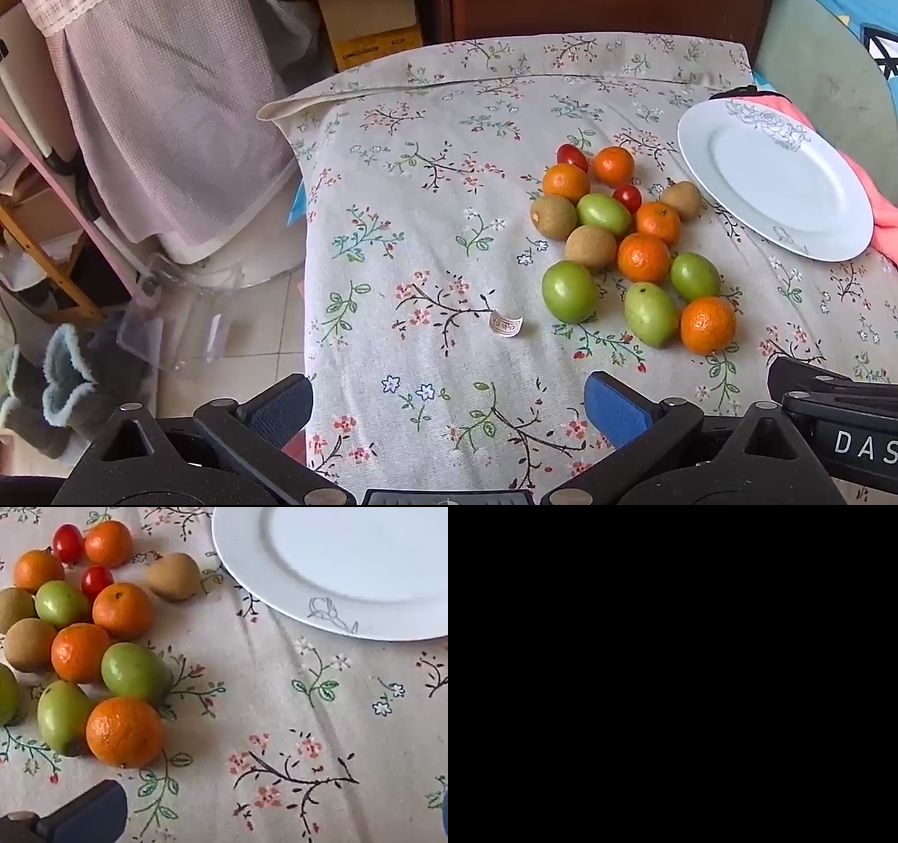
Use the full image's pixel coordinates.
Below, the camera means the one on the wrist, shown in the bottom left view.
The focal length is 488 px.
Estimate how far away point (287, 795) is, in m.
0.207
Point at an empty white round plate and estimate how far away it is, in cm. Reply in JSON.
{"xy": [370, 617], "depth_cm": 25.2}
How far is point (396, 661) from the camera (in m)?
0.253
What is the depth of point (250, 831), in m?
0.197
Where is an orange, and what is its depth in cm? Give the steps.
Location: (125, 732)
Edge pixels: (125, 697), (125, 767)
Apparent span = 767 − 697 = 70 px
Actual span ≈ 2.9 cm
Distance = focal length × actual span / apparent span = 488 × 2.9 / 70 = 20.2 cm
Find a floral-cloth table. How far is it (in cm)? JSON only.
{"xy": [357, 702], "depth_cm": 23.5}
